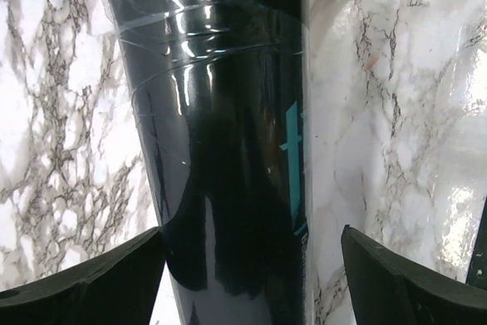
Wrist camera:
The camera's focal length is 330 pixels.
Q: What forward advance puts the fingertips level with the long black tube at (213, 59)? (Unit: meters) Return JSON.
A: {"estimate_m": 0.01}
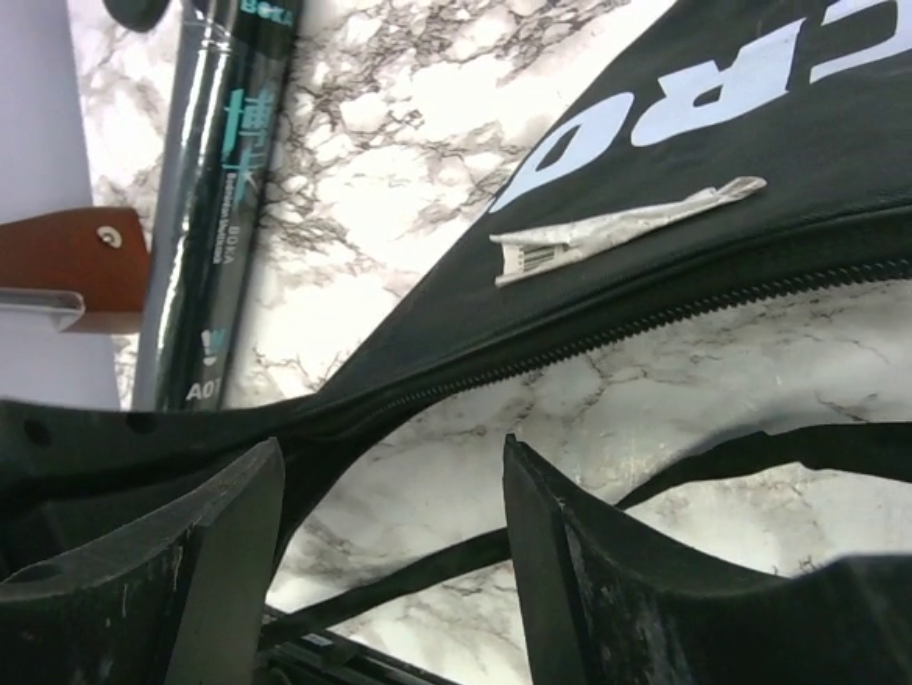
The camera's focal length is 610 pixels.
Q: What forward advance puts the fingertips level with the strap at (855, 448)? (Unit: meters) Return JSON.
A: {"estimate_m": 0.05}
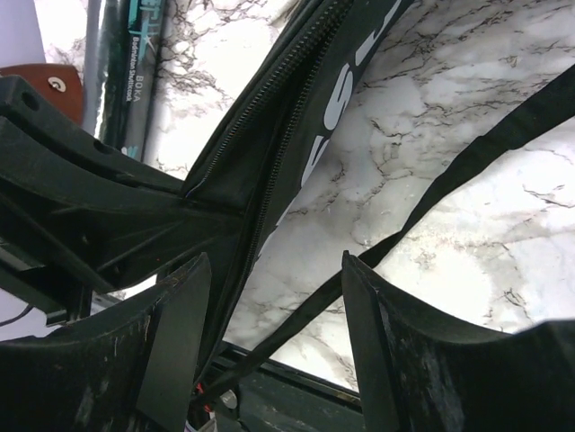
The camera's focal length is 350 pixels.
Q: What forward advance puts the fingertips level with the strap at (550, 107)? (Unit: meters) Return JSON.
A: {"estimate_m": 0.10}
